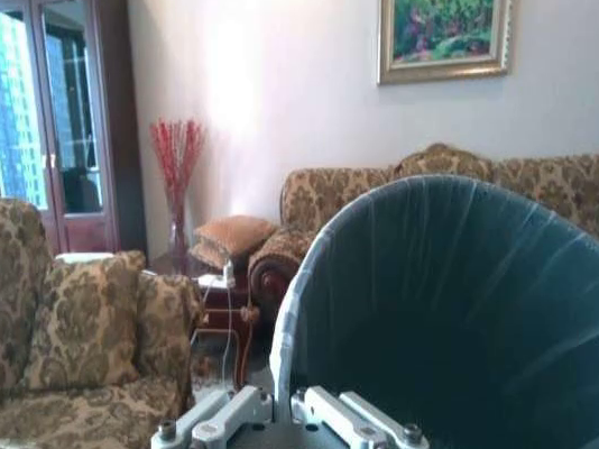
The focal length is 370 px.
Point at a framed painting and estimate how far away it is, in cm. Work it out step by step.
Position in the image: (439, 33)
Edge pixels: (379, 35), (509, 35)
Apparent size = 509 − 379 = 130 px
Actual size ≈ 80.3 cm
Depth = focal length × actual size ÷ apparent size = 370 × 80.3 ÷ 130 = 228.5 cm
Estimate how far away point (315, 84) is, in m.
2.573
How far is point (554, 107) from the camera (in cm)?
233.8
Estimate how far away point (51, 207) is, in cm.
259.4
